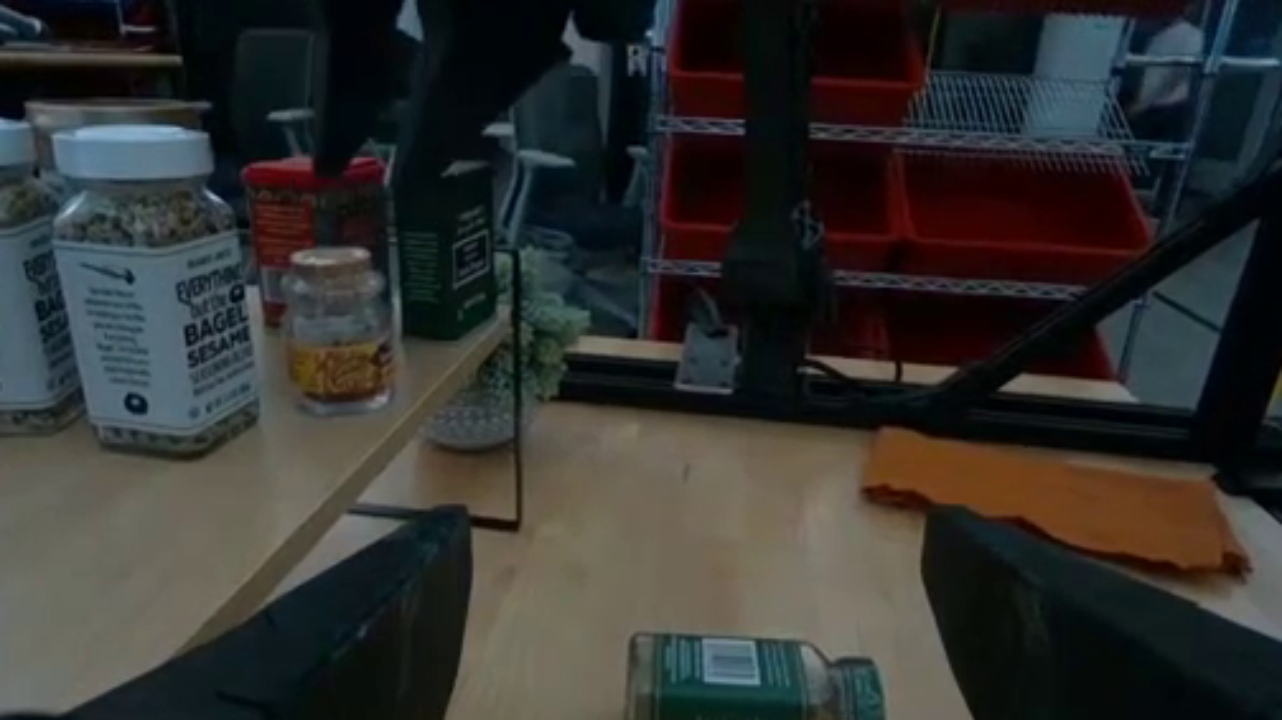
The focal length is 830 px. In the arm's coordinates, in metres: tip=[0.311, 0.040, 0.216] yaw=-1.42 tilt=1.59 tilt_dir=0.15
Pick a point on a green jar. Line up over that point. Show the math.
Green jar: at (744, 703)
Spot straight below the gripper: below the image
Gap right in the image ≈ 0.045 m
Gap up in the image ≈ 0.179 m
Image right, in the arm's axes = (cos(yaw), sin(yaw)) = (cos(-1.42), sin(-1.42)) = (0.150, -0.989)
Image up, in the arm's axes = (-sin(yaw), cos(yaw)) = (0.989, 0.150)
Move = gap right · image right + gap up · image up = 0.045 · (0.150, -0.989) + 0.179 · (0.989, 0.150) = (0.184, -0.018) m
Goal = tip + move = (0.311, 0.040) + (0.184, -0.018) = (0.495, 0.022) m
Length of the move = √(0.184² + (-0.018)²) = 0.185 m
Lined up to begin with (within 0.02 m)? 0.185 ≥ 0.02, so no
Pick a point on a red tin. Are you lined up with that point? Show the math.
Red tin: at (303, 202)
Spot straight below the gripper: below the image
Gap right in the image ≈ -0.162 m
Gap up in the image ≈ 0.291 m
Image right, in the arm's axes = (cos(yaw), sin(yaw)) = (cos(-1.42), sin(-1.42)) = (0.150, -0.989)
Image up, in the arm's axes = (-sin(yaw), cos(yaw)) = (0.989, 0.150)
Move = gap right · image right + gap up · image up = -0.162 · (0.150, -0.989) + 0.291 · (0.989, 0.150) = (0.263, 0.204) m
Goal = tip + move = (0.311, 0.040) + (0.263, 0.204) = (0.574, 0.244) m
Length of the move = √(0.263² + 0.204²) = 0.333 m
Lined up (within 0.02 m)? 0.333 ≥ 0.02, so no
